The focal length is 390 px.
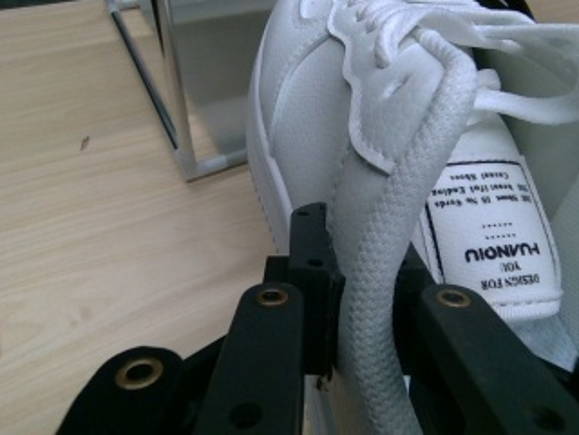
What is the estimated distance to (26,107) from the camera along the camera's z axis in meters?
0.347

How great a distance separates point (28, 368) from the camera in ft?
0.771

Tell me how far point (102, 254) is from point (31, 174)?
3.77 inches

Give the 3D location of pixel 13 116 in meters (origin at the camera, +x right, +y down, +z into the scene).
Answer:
(-0.232, -0.085, 0.340)

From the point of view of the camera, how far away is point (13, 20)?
0.412 meters

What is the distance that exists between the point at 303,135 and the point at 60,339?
216 millimetres

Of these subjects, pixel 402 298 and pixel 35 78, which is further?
pixel 35 78

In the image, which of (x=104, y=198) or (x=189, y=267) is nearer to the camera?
(x=189, y=267)

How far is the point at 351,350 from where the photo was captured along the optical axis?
0.073m

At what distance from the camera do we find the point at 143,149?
0.332 m

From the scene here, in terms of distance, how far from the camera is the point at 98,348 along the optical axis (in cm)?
24.4

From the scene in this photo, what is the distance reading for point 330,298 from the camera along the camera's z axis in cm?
7.6

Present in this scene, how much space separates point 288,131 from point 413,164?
0.061 meters

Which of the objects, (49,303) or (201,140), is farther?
(201,140)

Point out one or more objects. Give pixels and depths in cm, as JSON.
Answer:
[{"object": "heel-side collar", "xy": [377, 272], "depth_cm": 7.3}]

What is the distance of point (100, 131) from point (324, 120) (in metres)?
0.290

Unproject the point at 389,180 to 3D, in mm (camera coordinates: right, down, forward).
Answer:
(19, -7, 73)

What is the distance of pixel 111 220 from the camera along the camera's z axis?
0.293 meters
